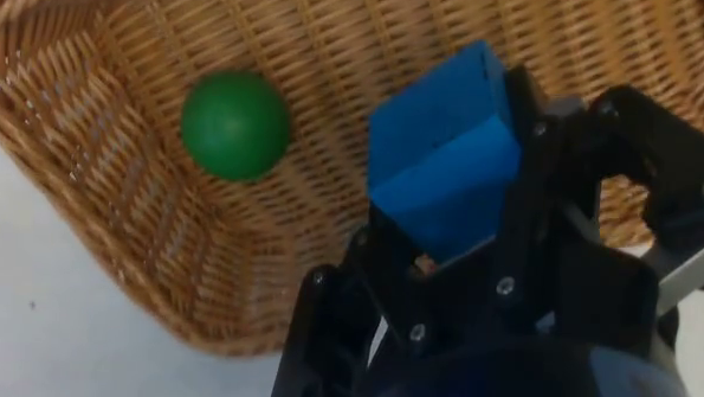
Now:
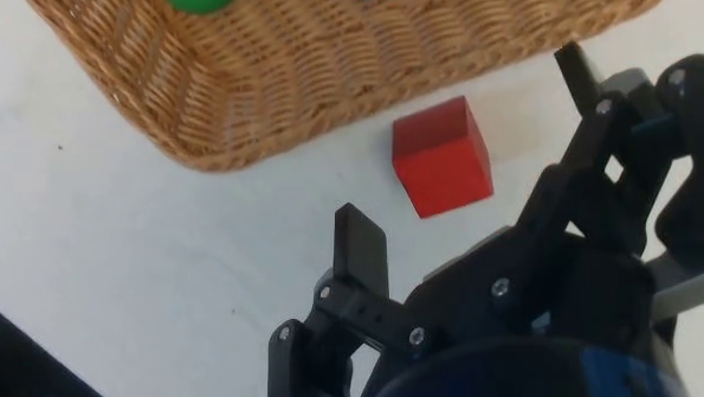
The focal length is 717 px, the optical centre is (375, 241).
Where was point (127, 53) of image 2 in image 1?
[137, 219]
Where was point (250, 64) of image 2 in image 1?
[282, 223]
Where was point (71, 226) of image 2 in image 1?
[38, 391]
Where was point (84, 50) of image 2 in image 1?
[85, 220]
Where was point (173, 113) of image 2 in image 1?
[188, 287]
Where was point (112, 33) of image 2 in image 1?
[121, 195]
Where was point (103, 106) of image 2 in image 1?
[92, 260]
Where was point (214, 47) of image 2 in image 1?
[241, 204]
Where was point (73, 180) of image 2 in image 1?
[46, 341]
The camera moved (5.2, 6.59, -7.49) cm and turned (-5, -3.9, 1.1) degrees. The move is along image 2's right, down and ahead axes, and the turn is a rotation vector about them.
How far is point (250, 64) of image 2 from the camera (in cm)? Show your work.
Match in image 1: (282, 223)
Lens distortion: small
Corrected for the turn = (282, 223) rotated by (5, 3.9, -1.1) degrees = (330, 162)
Parallax in y = 162 - 64 = 98 px
Pixels from centre = 162 - 241 = -79 px
Depth = (focal length * move down - pixels from centre * move ahead) / parallax = (717 * 6.59 - (-79) * (-7.49)) / 98 = (4725.03 - 591.71) / 98 = 4133.32 / 98 = 42.2 cm
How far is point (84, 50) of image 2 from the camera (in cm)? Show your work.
Match in image 1: (85, 220)
Lens distortion: small
Corrected for the turn = (85, 220) rotated by (5, 3.9, -1.1) degrees = (138, 163)
Parallax in y = 163 - 50 = 113 px
Pixels from centre = 163 - 241 = -78 px
Depth = (focal length * move down - pixels from centre * move ahead) / parallax = (717 * 6.59 - (-78) * (-7.49)) / 113 = (4725.03 - 584.22) / 113 = 4140.81 / 113 = 36.6 cm
